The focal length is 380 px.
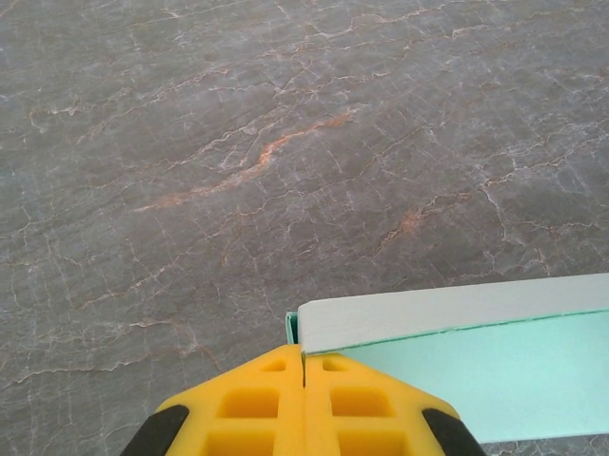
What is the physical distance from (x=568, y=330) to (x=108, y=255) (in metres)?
0.241

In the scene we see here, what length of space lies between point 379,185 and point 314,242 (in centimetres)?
6.4

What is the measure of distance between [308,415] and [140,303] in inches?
7.48

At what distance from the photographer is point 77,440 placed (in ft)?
0.629

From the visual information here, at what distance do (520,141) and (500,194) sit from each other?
5.5 centimetres

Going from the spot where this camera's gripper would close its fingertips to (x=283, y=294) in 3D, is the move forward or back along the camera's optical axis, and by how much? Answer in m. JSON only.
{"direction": "forward", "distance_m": 0.134}

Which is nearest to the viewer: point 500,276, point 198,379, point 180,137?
point 198,379

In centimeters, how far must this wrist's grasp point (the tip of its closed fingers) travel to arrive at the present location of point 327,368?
1.3

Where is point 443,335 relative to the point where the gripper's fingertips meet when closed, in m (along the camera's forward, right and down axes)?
(0.006, 0.037, -0.006)

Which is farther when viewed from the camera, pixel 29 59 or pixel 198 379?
pixel 29 59

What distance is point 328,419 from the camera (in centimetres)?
6.1

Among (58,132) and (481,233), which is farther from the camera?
(58,132)

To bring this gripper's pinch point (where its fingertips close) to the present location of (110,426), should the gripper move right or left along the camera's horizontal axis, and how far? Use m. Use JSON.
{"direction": "left", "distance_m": 0.100}

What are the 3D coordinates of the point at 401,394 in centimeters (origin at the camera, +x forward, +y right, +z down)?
(6.8, 1.8, 3.0)

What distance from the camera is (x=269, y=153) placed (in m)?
0.276

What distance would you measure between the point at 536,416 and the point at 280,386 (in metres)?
0.083

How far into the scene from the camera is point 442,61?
0.322m

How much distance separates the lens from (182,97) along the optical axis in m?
0.302

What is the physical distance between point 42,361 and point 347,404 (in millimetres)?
211

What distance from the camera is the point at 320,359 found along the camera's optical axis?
3.31 inches

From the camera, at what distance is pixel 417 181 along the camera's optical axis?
265mm

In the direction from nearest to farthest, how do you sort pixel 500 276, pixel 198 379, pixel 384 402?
1. pixel 384 402
2. pixel 198 379
3. pixel 500 276

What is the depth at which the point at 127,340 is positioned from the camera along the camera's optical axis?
0.705 feet

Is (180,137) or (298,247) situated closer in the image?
(298,247)

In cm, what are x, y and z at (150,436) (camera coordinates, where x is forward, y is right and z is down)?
(5.6, -2.2, 3.1)

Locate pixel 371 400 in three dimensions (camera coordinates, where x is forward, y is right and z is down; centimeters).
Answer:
(7.1, 1.4, 3.3)

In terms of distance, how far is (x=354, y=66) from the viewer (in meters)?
0.319
